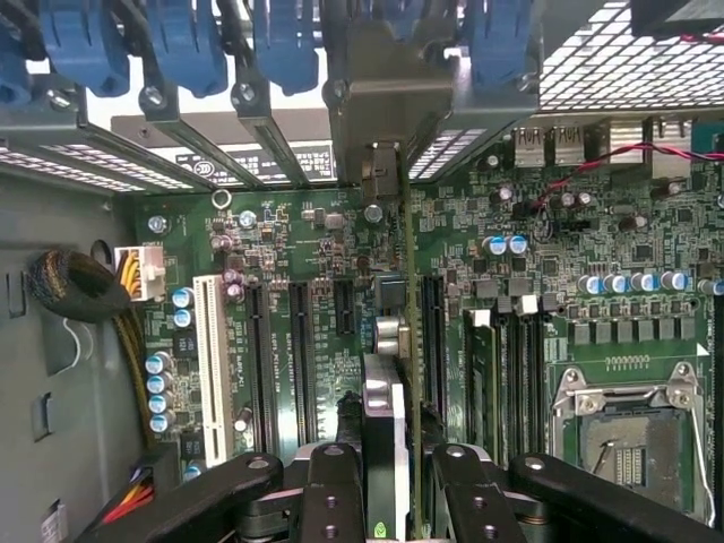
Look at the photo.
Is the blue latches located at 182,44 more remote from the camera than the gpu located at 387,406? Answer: Nope
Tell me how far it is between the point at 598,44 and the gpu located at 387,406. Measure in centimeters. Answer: 11.1
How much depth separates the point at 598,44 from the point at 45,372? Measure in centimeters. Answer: 4.0
